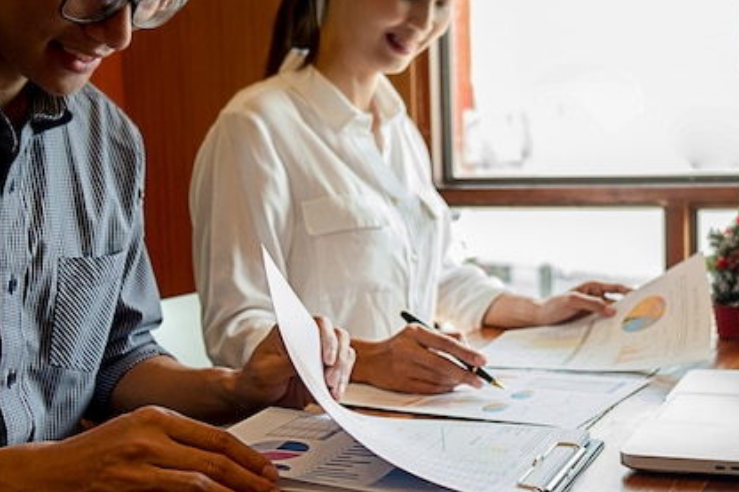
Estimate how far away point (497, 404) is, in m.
1.34
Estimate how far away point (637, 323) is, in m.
1.68
